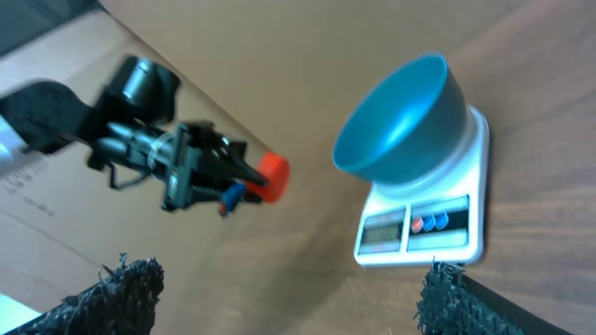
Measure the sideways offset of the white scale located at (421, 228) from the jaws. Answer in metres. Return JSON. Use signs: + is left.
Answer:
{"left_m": -0.129}
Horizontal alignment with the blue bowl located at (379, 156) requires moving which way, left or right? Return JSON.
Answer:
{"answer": "right"}
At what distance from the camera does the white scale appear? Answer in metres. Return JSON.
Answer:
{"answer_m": 0.312}
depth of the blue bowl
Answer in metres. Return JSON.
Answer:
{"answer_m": 0.296}
